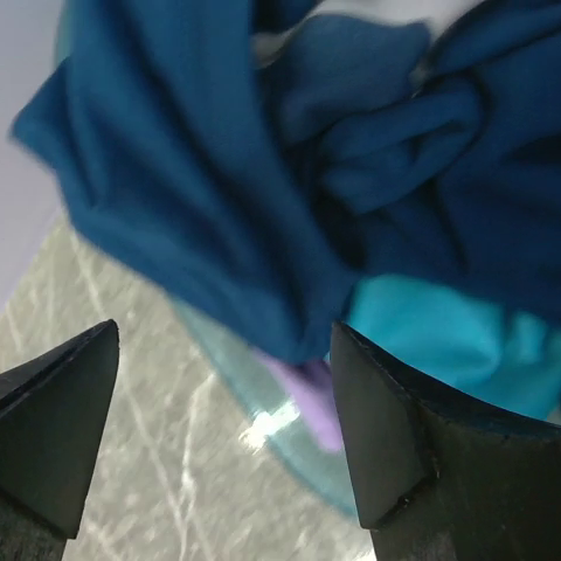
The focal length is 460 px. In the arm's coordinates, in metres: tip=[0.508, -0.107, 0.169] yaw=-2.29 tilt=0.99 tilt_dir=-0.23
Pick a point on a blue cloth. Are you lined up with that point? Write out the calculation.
Blue cloth: pixel (503, 357)
Spot straight below the gripper: (288, 320)
Offset right in the picture ≈ 0.072 m
Offset up in the picture ≈ -0.011 m
Picture right, in the arm's axes = (cos(yaw), sin(yaw)) = (cos(-2.29), sin(-2.29)) = (-0.659, -0.752)
Picture up, in the arm's axes = (-sin(yaw), cos(yaw)) = (0.752, -0.659)
Move = offset right × picture right + offset up × picture up = 0.072 × (-0.659, -0.752) + (-0.011) × (0.752, -0.659) = (-0.056, -0.047) m
Target = tip + move = (0.508, -0.107) + (-0.056, -0.047) = (0.452, -0.154) m
Length of the move = √((-0.056)² + (-0.047)²) = 0.073 m
Lined up (within 0.02 m)? 0.073 ≥ 0.02, so no
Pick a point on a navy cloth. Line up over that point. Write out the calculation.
Navy cloth: pixel (254, 187)
Spot straight below the gripper: (288, 320)
Offset right in the picture ≈ 0.000 m
Offset up in the picture ≈ 0.049 m
Picture right, in the arm's axes = (cos(yaw), sin(yaw)) = (cos(-2.29), sin(-2.29)) = (-0.659, -0.752)
Picture up, in the arm's axes = (-sin(yaw), cos(yaw)) = (0.752, -0.659)
Move = offset right × picture right + offset up × picture up = 0.000 × (-0.659, -0.752) + 0.049 × (0.752, -0.659) = (0.037, -0.032) m
Target = tip + move = (0.508, -0.107) + (0.037, -0.032) = (0.545, -0.139) m
Length of the move = √(0.037² + (-0.032)²) = 0.049 m
Lined up to begin with (within 0.02 m)? 0.049 ≥ 0.02, so no
